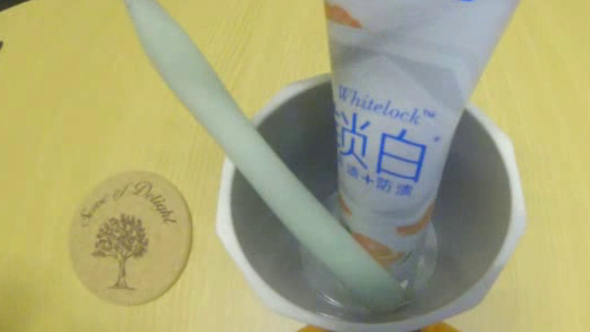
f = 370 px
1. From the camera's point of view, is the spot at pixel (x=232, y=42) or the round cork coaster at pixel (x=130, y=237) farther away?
The spot at pixel (x=232, y=42) is the more distant one.
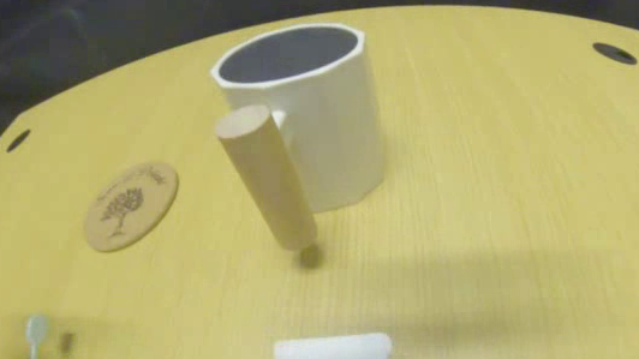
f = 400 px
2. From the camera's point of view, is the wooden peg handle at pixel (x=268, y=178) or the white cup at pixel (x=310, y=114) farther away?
The white cup is the more distant one.
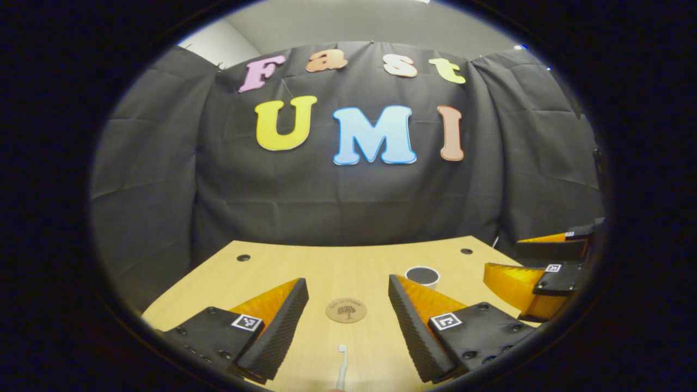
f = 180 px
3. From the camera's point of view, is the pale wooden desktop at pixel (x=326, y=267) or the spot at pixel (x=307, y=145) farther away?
The spot at pixel (x=307, y=145) is the more distant one.
